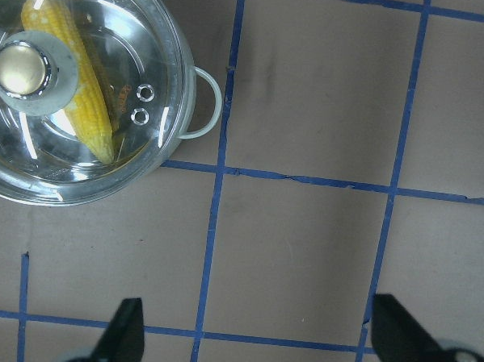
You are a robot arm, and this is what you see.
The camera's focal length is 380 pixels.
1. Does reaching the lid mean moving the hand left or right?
Left
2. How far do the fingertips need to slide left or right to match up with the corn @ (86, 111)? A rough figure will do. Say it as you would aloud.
Left sixteen centimetres
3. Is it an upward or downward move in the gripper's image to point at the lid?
Up
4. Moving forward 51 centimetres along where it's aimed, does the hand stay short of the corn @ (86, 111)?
No
